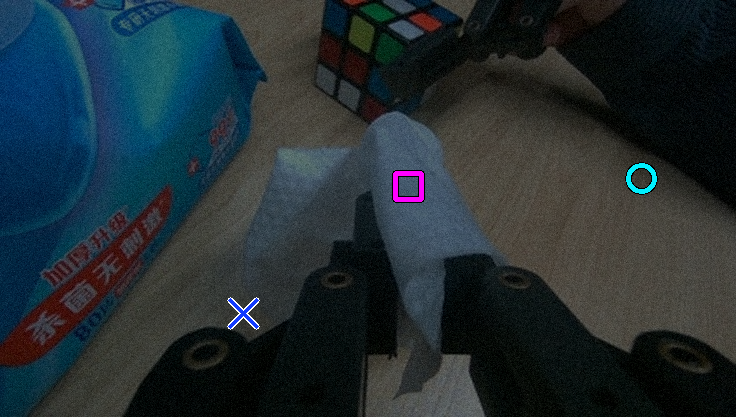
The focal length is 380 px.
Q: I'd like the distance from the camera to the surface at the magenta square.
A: 3 inches
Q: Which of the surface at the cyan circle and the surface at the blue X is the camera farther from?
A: The surface at the cyan circle
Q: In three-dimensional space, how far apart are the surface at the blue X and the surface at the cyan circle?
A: 10 inches
